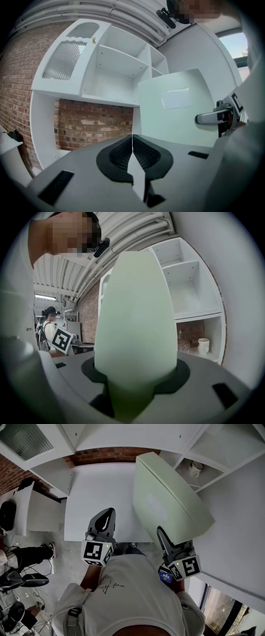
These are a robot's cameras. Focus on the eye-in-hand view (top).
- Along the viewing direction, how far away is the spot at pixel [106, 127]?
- 56.3 centimeters
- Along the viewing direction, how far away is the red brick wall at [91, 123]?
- 49.3 centimeters
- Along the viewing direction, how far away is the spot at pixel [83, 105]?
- 46.9 centimeters
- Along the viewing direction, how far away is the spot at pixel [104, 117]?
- 56.0 centimeters
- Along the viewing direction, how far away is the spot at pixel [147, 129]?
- 18.3 centimeters
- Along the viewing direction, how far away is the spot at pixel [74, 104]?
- 42.9 centimeters
